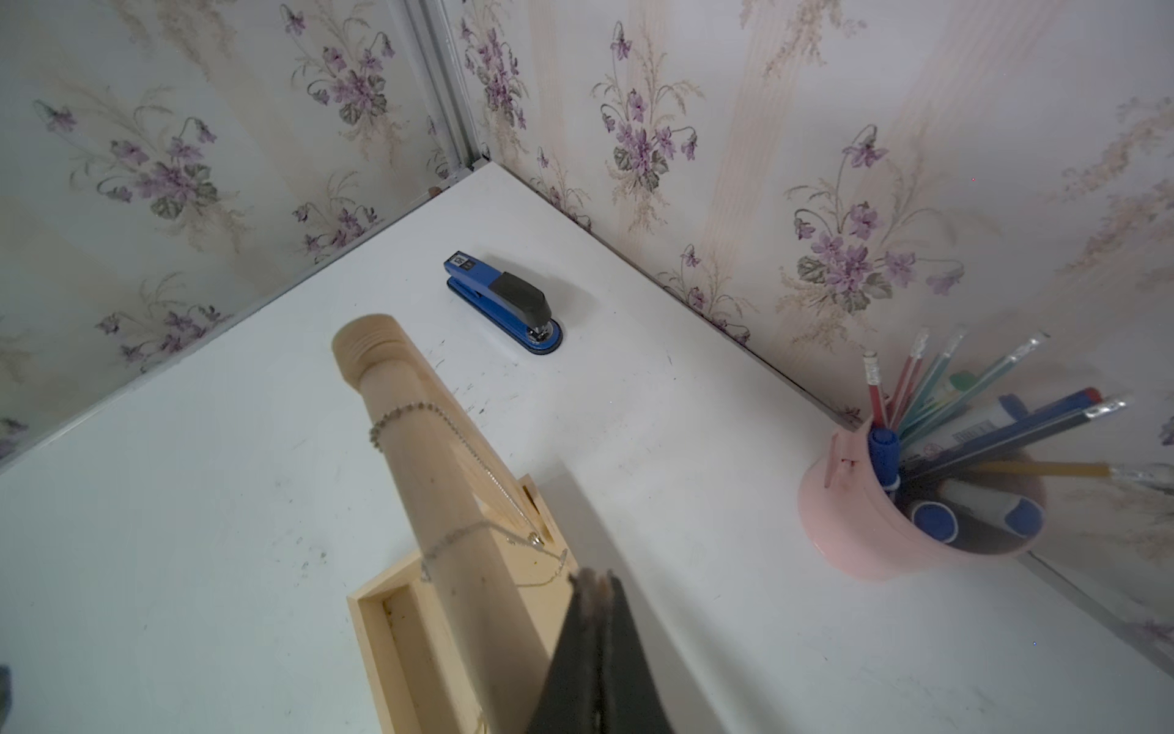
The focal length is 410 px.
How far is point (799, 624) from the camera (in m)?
0.30
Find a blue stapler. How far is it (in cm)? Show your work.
Position in the image: (495, 292)
Edges: (452, 255), (561, 341)
Size in pixels = √((561 - 452)² + (341 - 255)²) = 139 px
Physical size ≈ 14.9 cm
Depth = focal length · physical size / size in pixels = 410 · 14.9 / 139 = 43.9 cm
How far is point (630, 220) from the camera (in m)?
0.47
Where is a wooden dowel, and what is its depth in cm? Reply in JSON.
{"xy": [438, 475], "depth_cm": 11.6}
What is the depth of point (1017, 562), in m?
0.32
